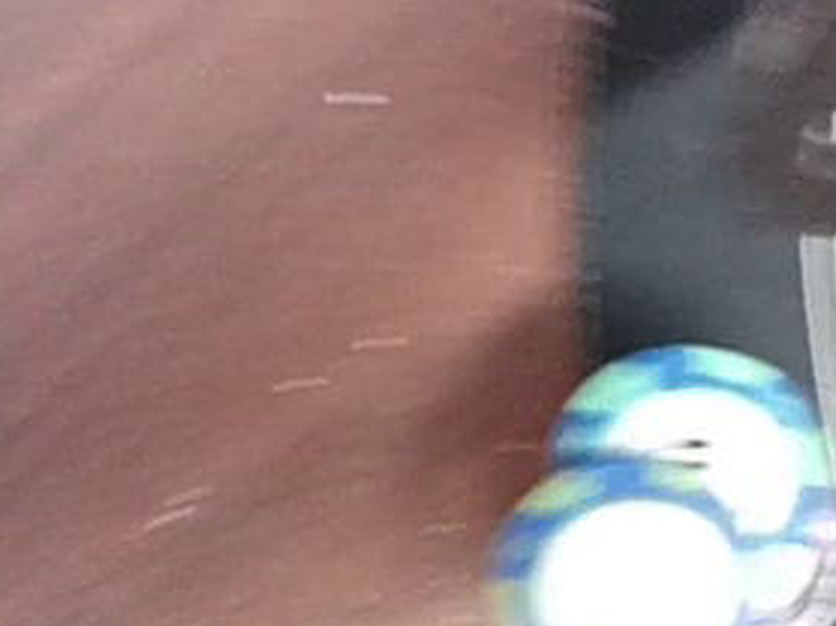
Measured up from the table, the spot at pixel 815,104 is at 6.9 cm.
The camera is 17.8 cm above the table.
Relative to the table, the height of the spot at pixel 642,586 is 3.0 cm.
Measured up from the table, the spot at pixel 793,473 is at 2.5 cm.
